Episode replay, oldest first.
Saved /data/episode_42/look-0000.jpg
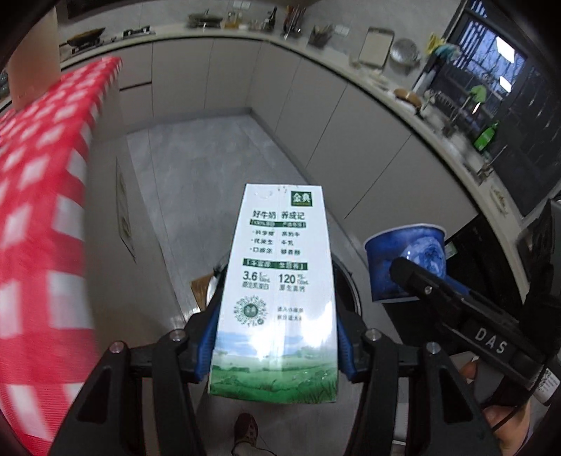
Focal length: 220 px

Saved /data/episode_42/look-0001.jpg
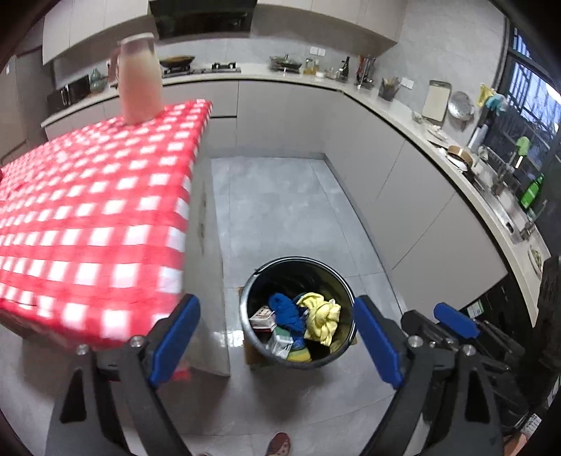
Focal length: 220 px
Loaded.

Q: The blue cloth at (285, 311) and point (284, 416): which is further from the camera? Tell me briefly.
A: Probably point (284, 416).
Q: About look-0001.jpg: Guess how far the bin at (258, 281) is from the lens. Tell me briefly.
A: 49.7 centimetres, roughly.
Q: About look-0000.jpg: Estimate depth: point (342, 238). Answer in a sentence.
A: Its depth is about 130.1 centimetres.
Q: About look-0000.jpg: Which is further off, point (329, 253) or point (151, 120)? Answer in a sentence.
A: It would be point (151, 120).
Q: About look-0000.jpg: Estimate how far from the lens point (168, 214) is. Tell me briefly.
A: Close to 107.9 centimetres.
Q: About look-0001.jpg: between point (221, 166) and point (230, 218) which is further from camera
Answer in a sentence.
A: Point (221, 166) sits farther back.
